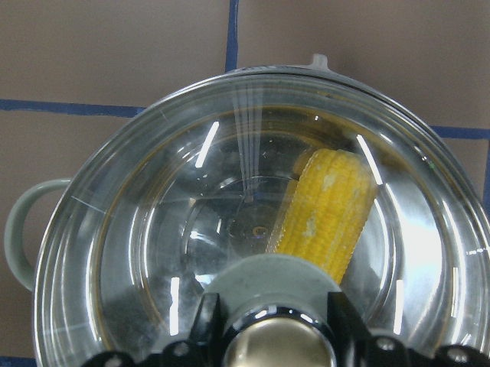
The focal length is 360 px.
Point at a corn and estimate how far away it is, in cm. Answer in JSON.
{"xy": [334, 195], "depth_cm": 22.3}
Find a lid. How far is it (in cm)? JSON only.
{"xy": [181, 196], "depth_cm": 25.4}
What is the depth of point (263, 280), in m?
0.148
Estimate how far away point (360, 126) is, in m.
0.202
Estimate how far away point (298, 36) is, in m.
0.314
